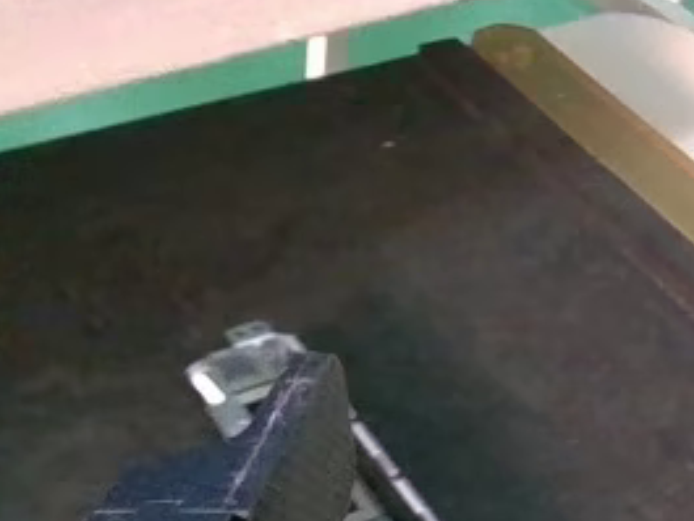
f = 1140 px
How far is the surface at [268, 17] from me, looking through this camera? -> The scene depth at the surface at [268, 17] is 290 millimetres.
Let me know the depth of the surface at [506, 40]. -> The distance from the camera to the surface at [506, 40] is 574 millimetres.
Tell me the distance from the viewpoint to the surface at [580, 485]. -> The scene depth at the surface at [580, 485] is 387 millimetres.
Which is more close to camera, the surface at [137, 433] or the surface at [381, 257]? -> Of the surface at [137, 433] and the surface at [381, 257], the shallower in depth is the surface at [137, 433].
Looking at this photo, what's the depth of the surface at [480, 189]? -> The camera is separated from the surface at [480, 189] by 495 millimetres.
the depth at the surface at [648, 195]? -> The z-distance from the camera to the surface at [648, 195] is 510 millimetres.
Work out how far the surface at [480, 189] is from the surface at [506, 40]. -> The surface at [506, 40] lies at a distance from the surface at [480, 189] of about 114 millimetres.
